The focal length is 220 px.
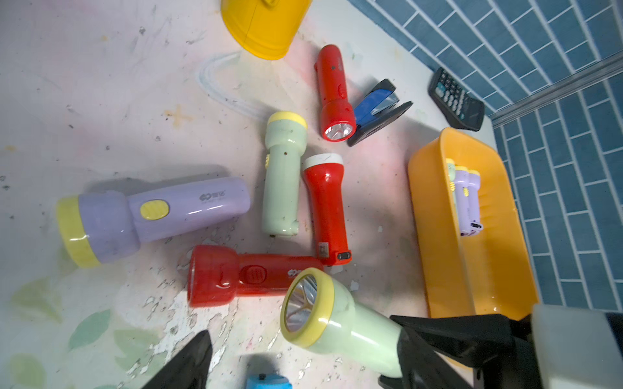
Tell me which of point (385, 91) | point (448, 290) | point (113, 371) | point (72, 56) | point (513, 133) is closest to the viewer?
point (113, 371)

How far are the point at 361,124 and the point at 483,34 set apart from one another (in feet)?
1.418

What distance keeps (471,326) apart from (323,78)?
0.298m

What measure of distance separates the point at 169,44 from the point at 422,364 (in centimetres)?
31.2

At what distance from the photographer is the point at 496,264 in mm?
435

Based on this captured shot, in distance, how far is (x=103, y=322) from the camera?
6.29 inches

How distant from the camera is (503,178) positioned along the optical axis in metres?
0.437

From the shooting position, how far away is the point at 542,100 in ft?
2.031

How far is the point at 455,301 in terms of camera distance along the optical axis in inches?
11.56

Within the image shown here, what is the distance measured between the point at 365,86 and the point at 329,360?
15.45 inches

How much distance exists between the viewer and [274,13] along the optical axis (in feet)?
0.762

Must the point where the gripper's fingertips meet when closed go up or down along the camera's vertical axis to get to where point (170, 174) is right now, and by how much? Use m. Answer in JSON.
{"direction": "up", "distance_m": 0.080}

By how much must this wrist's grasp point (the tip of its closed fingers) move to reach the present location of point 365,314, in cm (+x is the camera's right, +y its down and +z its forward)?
(3.8, 1.2, 4.1)

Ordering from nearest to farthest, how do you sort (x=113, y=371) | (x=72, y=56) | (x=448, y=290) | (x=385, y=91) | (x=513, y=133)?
(x=113, y=371), (x=72, y=56), (x=448, y=290), (x=385, y=91), (x=513, y=133)

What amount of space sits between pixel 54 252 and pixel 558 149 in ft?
3.261

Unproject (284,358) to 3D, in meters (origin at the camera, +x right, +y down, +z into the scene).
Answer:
(-0.020, 0.140, 0.218)

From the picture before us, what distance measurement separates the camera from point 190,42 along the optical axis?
0.236 m

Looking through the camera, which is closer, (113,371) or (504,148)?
(113,371)

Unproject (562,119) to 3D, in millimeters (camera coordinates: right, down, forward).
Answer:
(707, -230, 600)

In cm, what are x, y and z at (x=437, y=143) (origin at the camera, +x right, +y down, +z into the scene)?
(20.1, -9.1, 32.8)

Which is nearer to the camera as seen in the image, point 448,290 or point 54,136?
point 54,136

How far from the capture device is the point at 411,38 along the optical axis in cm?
49.4

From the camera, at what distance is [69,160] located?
0.550 feet

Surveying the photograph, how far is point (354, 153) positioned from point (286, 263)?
20.3 cm

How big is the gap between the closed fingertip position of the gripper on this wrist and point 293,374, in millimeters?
164

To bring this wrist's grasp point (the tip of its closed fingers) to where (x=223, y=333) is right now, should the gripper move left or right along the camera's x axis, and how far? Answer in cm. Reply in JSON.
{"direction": "left", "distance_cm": 7.3}

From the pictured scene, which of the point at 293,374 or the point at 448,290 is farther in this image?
the point at 448,290
